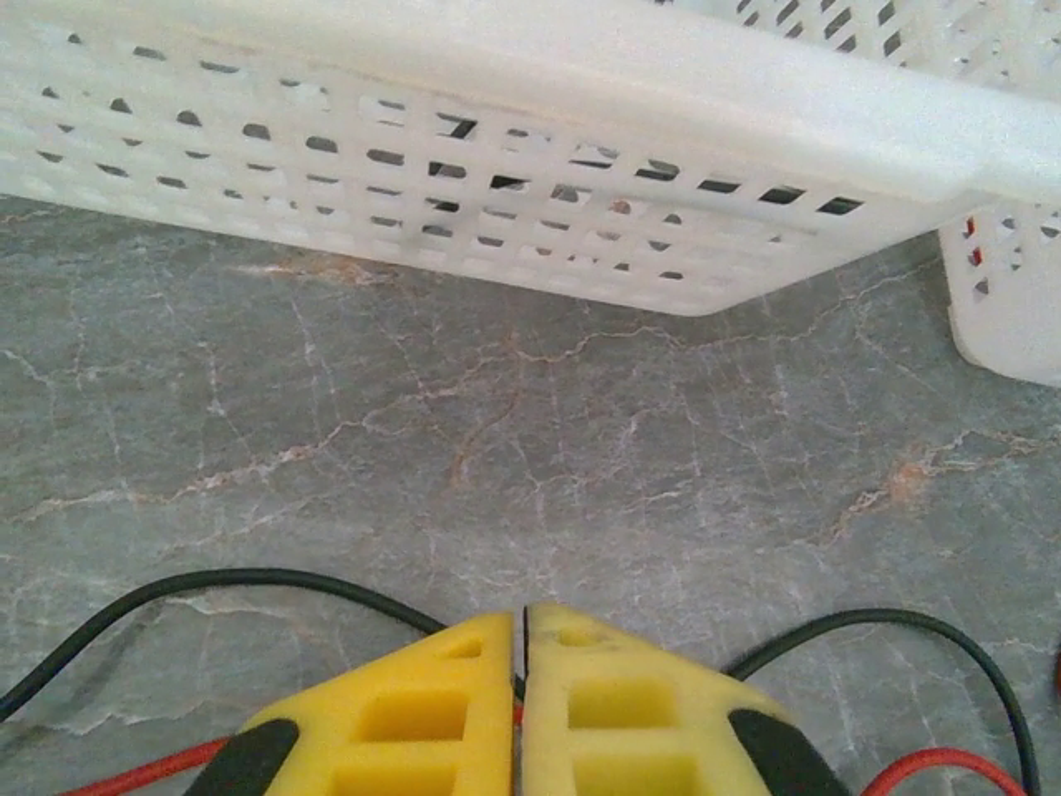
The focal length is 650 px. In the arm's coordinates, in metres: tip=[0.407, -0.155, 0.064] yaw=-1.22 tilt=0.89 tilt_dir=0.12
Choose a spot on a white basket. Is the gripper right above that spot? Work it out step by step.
White basket: at (635, 100)
Going straight down, the gripper lands at: (470, 655)
Error right in the image ≈ -0.003 m
Error up in the image ≈ 0.047 m
Image right, in the arm's axes = (cos(yaw), sin(yaw)) = (cos(-1.22), sin(-1.22)) = (0.344, -0.939)
Image up, in the arm's axes = (-sin(yaw), cos(yaw)) = (0.939, 0.344)
Move = error right × image right + error up × image up = -0.003 × (0.344, -0.939) + 0.047 × (0.939, 0.344) = (0.043, 0.019) m
Target = tip + move = (0.407, -0.155) + (0.043, 0.019) = (0.450, -0.136) m
Length of the move = √(0.043² + 0.019²) = 0.047 m
Lined up (within 0.02 m)? 0.047 ≥ 0.02, so no
